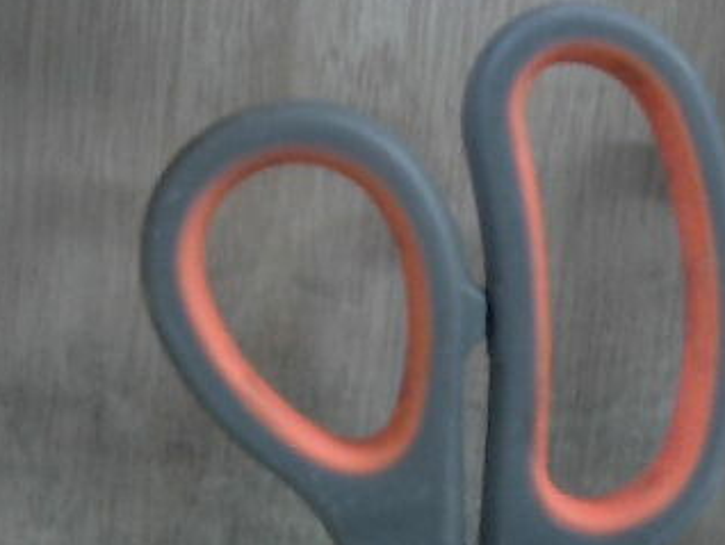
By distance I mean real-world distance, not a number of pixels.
Straight-line distance, the spot at x=416, y=220 to the spot at x=78, y=336: 6.9 centimetres.
Straight-line distance, the spot at x=580, y=299 to the spot at x=634, y=388: 1.9 centimetres.
Straight-line distance, the spot at x=249, y=204 to the spot at x=292, y=247: 1.0 centimetres.
